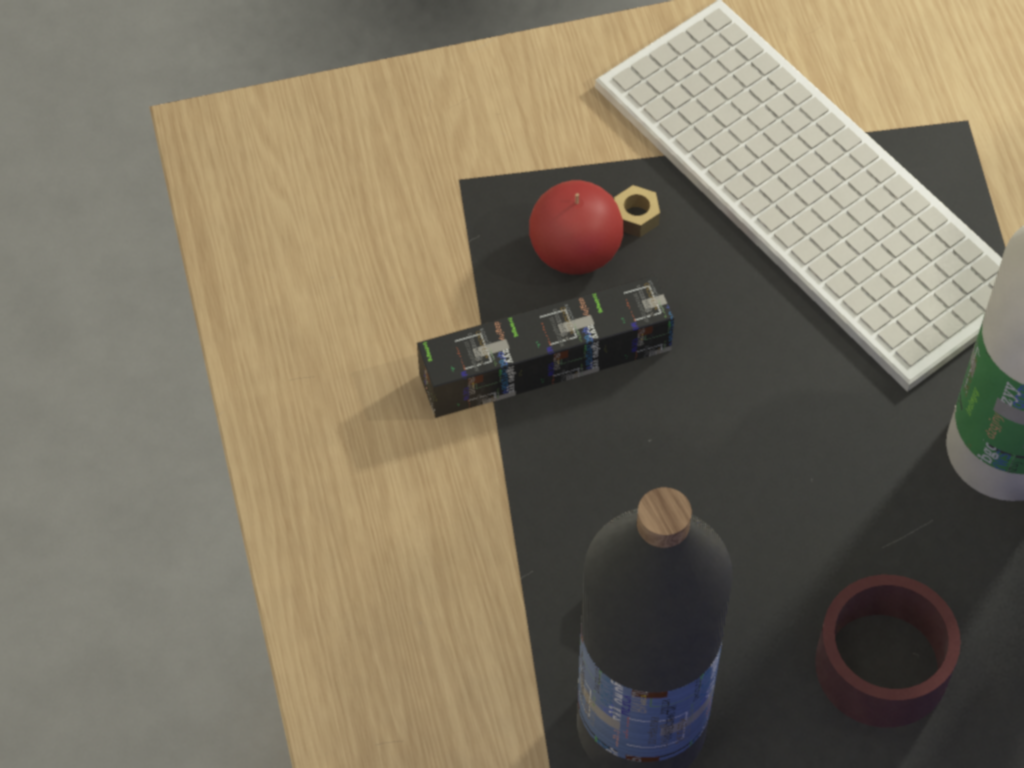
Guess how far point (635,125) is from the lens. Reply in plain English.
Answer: The camera is separated from point (635,125) by 1.84 meters.
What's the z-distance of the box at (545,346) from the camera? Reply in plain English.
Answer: The distance between the lens and the box at (545,346) is 1.69 meters.
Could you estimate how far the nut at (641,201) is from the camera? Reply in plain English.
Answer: Relative to the camera, the nut at (641,201) sits at a depth of 1.79 meters.
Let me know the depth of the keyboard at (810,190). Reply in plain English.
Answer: In this image, the depth of the keyboard at (810,190) is roughly 1.79 meters.
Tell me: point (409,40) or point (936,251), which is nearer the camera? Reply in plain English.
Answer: Of point (409,40) and point (936,251), the shallower in depth is point (936,251).
